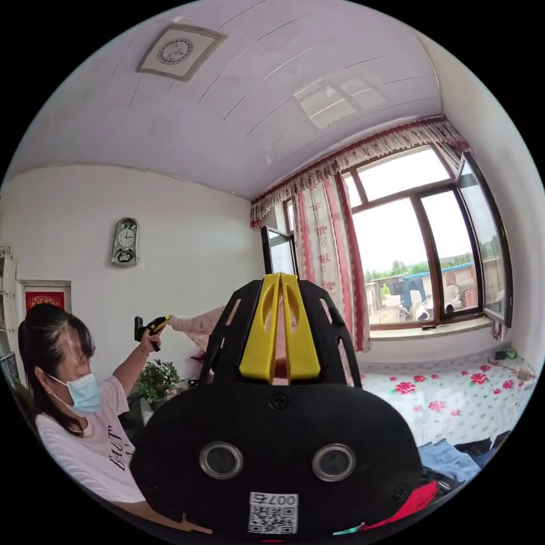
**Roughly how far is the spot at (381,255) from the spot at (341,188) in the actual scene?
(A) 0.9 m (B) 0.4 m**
(A)

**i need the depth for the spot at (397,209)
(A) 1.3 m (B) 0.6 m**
(A)

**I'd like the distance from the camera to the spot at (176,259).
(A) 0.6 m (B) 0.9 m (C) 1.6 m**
(C)

